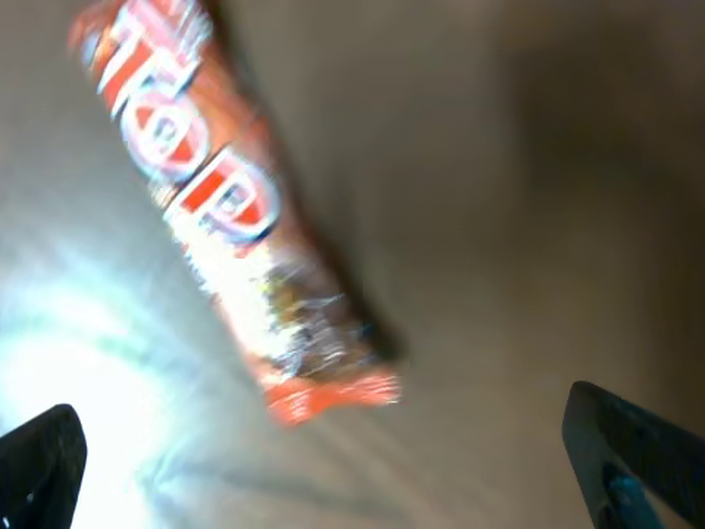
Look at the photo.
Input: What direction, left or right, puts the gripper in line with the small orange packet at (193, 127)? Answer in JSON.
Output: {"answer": "left"}
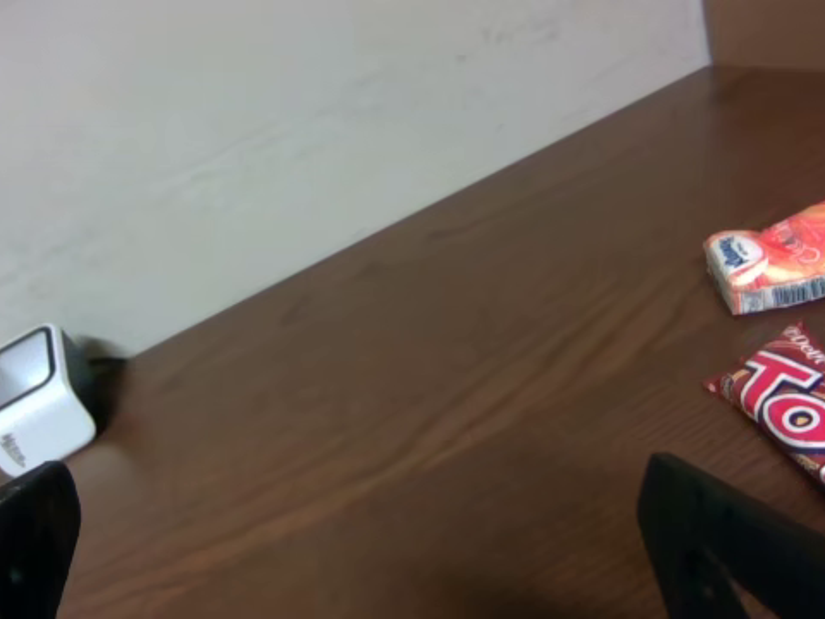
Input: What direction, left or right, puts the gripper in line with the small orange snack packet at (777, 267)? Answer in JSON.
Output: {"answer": "right"}
